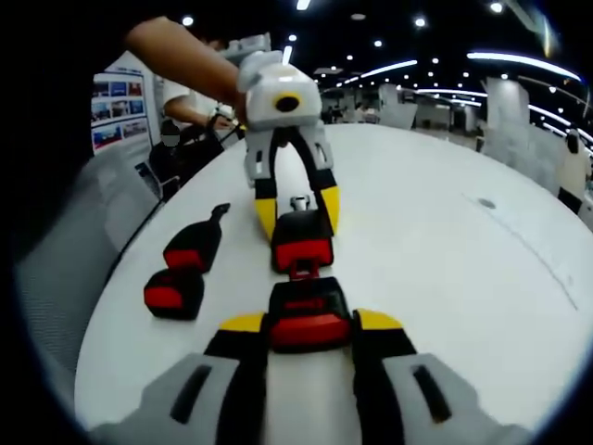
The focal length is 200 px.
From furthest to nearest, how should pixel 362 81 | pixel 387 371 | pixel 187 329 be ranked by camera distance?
1. pixel 362 81
2. pixel 187 329
3. pixel 387 371

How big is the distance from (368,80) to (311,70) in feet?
5.701

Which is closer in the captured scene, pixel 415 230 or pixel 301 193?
pixel 415 230

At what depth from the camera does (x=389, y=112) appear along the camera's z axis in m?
1.309

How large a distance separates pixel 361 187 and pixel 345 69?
20.496 ft

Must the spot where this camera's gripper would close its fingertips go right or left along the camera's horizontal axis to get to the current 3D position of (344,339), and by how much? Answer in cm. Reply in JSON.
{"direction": "right", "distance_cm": 1.9}

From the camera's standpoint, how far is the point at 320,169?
0.642 feet

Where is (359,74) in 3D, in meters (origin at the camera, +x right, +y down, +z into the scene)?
(1.713, -4.637, 4.415)

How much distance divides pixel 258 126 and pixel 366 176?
9.55 inches

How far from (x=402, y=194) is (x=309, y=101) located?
0.206 metres

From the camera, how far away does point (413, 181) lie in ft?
1.031

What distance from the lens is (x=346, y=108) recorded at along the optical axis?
5100 mm

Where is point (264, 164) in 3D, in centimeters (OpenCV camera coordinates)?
(-4.0, -6.5, 19.1)

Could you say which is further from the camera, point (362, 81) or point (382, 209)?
point (362, 81)

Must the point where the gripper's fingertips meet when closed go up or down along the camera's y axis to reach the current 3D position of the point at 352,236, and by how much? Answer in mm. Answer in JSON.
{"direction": "up", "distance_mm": 52}

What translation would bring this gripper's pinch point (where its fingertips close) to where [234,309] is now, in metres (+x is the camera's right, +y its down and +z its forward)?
(-0.058, 0.003, 0.012)

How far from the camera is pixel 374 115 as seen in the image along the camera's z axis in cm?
430.9

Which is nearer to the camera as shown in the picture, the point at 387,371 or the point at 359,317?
the point at 387,371

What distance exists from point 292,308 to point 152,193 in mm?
431

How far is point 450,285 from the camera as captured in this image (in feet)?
0.414

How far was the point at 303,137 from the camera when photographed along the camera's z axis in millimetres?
191

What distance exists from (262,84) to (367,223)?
180mm

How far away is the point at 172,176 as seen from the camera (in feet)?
4.941

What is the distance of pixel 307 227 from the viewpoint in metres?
0.169

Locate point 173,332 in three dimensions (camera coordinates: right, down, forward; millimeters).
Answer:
(-106, 86, 116)

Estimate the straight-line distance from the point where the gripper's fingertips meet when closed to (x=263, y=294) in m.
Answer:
0.044

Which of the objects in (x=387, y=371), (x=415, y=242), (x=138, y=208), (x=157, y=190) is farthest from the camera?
(x=157, y=190)
